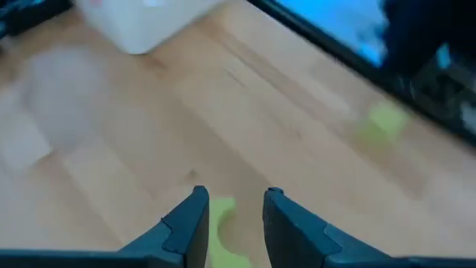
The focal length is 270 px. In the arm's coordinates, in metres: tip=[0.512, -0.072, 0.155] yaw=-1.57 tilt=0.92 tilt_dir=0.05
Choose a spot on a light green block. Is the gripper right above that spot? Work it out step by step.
Light green block: pixel (230, 264)
Where the gripper would land: (235, 267)
Offset right in the picture ≈ -0.005 m
Offset up in the picture ≈ 0.003 m
Picture right, in the arm's axes = (cos(yaw), sin(yaw)) = (cos(-1.57), sin(-1.57)) = (0.001, -1.000)
Picture up, in the arm's axes = (-sin(yaw), cos(yaw)) = (1.000, 0.001)
Move = offset right × picture right + offset up × picture up = -0.005 × (0.001, -1.000) + 0.003 × (1.000, 0.001) = (0.003, 0.005) m
Goal = tip + move = (0.512, -0.072) + (0.003, 0.005) = (0.515, -0.067) m
Distance to move = √(0.003² + 0.005²) = 0.006 m
Lined up (within 0.02 m)? 0.006 < 0.02, so yes
